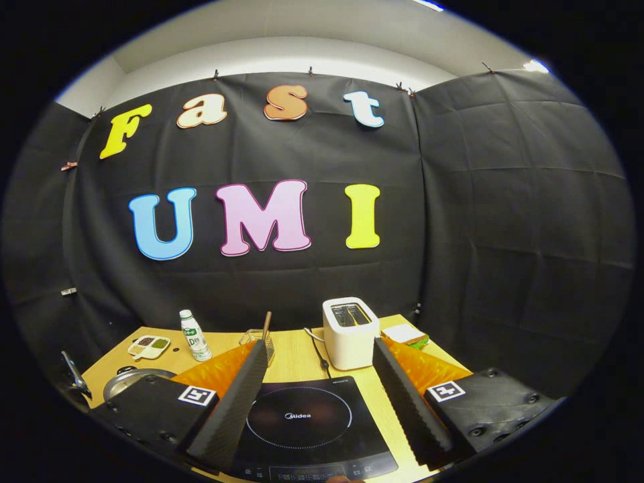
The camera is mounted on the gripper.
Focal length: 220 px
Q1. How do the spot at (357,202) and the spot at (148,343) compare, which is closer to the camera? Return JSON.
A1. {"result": "spot at (148,343)"}

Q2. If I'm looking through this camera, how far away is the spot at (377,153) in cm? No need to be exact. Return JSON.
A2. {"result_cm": 94}

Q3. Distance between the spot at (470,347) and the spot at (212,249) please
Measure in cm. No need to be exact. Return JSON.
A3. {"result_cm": 126}

